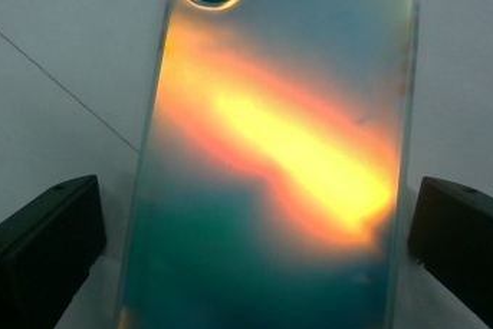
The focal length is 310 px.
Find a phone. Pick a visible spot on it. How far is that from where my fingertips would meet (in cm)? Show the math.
Where the fingertips would meet: pixel (251, 190), depth ≈ 11.2 cm
Phone: pixel (268, 173), depth ≈ 9.2 cm
Ahead = object depth − fingertip depth = 9.2 − 11.2 = -2.0 cm
Right of the fingertips ≈ 0.3 cm
Down from the fingertips ≈ -0.6 cm
Distance = √(ahead² + right² + down²) = √((-2.0)² + 0.3² + (-0.6)²) = 2.1 cm
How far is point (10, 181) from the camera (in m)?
0.097
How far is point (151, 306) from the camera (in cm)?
9.0
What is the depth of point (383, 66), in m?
0.099
